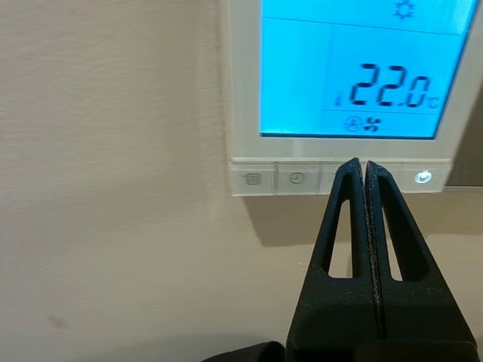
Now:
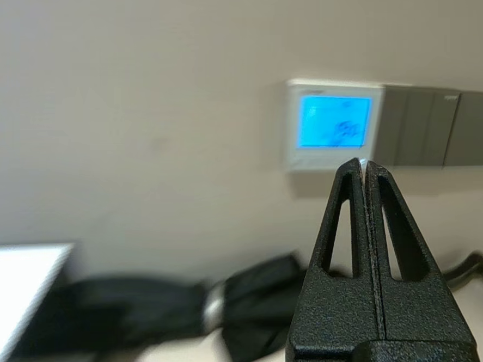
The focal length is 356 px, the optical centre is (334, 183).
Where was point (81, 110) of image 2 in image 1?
out of view
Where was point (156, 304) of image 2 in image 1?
out of view
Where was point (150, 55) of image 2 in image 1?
out of view
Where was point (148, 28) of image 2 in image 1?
out of view
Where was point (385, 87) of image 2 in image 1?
out of view
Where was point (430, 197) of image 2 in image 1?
out of view
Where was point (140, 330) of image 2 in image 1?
out of view
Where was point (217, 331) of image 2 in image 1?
out of view
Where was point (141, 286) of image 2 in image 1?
out of view
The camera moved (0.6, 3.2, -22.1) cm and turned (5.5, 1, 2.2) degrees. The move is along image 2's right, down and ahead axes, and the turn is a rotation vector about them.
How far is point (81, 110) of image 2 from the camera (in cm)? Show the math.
Same point in image 1: out of view, so can't triangulate
Depth ≈ 29.2 cm
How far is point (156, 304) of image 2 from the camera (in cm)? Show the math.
Same point in image 1: out of view, so can't triangulate
Depth ≈ 33.8 cm
